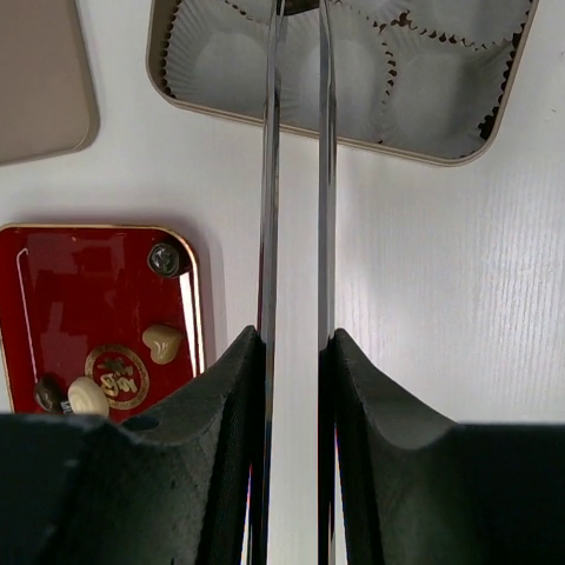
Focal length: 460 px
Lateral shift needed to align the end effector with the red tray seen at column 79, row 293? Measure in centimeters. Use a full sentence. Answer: The left/right gap between the gripper fingers and the red tray seen at column 79, row 293 measures 16.6 cm left.
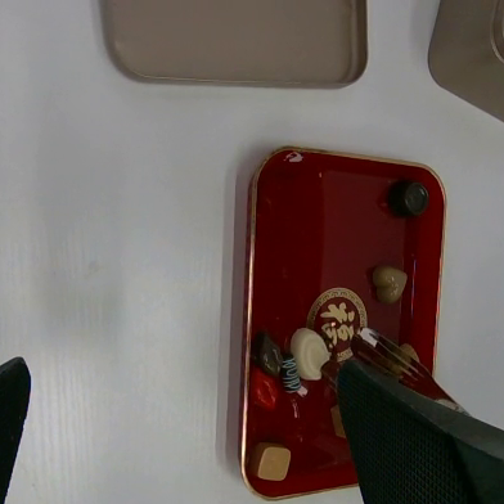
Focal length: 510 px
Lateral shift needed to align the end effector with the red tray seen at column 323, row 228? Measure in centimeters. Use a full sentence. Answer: The left/right gap between the gripper fingers and the red tray seen at column 323, row 228 measures 9.8 cm right.
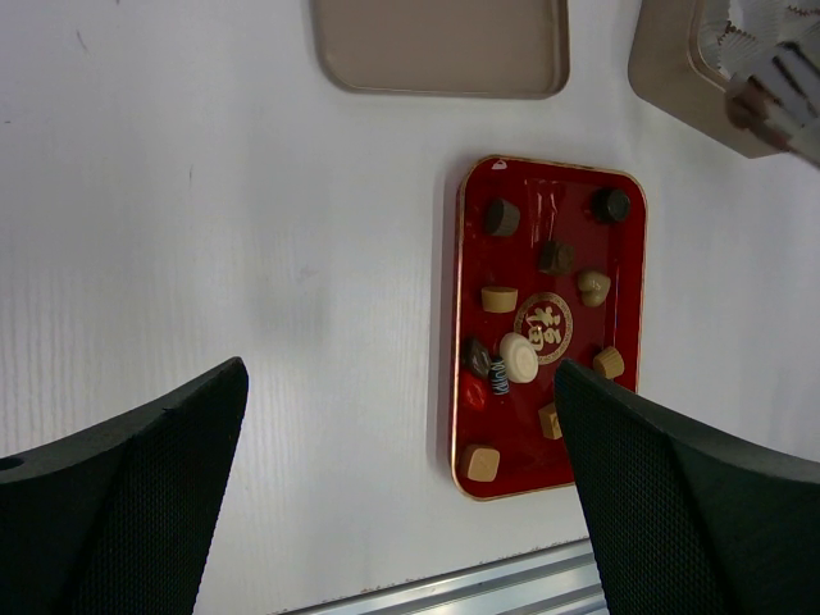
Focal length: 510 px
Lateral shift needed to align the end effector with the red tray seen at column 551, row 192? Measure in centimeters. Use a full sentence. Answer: The left/right gap between the gripper fingers and the red tray seen at column 551, row 192 measures 11.0 cm right.
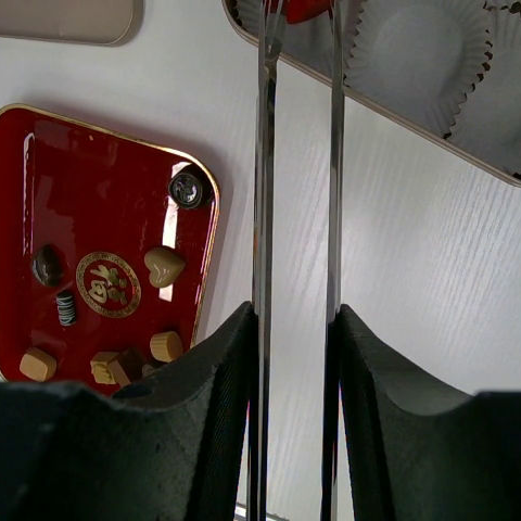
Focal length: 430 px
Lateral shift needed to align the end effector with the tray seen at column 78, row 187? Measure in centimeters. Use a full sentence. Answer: The left/right gap between the gripper fingers and the tray seen at column 78, row 187 measures 15.7 cm left.
